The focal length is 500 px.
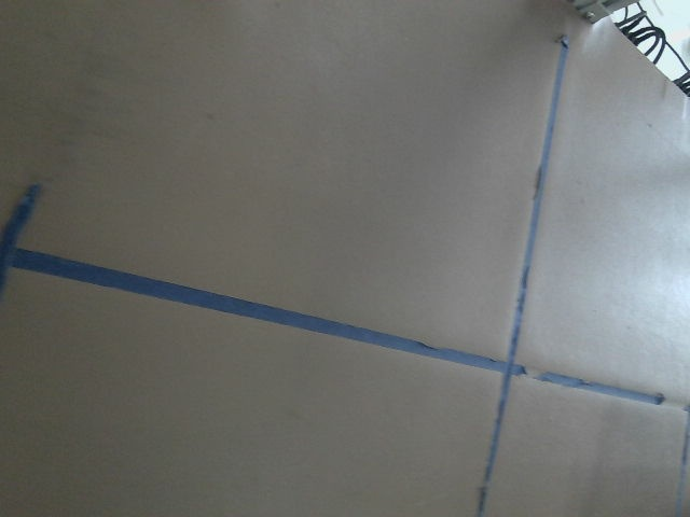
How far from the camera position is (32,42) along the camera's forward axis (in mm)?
256

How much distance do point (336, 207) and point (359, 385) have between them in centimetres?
13.1

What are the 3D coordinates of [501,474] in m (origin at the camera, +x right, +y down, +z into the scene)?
(0.143, 0.195, 0.457)

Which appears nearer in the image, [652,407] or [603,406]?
[603,406]

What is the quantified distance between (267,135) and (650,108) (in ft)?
1.69

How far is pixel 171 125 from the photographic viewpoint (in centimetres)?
29.5

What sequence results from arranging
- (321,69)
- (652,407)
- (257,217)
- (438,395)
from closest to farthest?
(257,217)
(321,69)
(438,395)
(652,407)

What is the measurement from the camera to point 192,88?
301 mm

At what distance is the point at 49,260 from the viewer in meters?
0.26

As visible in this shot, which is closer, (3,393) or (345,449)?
(3,393)

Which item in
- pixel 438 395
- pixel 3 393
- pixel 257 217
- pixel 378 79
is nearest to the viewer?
pixel 3 393

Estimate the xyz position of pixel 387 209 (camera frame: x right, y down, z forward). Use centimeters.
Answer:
(3.2, -4.0, 38.4)

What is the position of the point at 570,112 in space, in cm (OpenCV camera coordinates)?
(23.2, -15.3, 51.5)

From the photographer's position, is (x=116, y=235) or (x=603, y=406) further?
(x=603, y=406)

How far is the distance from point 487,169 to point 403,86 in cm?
11.2

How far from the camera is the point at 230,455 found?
0.31 m

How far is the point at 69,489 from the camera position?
26.5 centimetres

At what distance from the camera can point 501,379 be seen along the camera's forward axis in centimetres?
45.7

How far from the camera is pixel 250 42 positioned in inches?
12.68

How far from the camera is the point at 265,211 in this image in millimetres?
328

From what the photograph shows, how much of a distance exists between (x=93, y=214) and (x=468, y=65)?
1.067ft

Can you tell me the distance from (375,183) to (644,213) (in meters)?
0.40

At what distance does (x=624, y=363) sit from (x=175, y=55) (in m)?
0.56
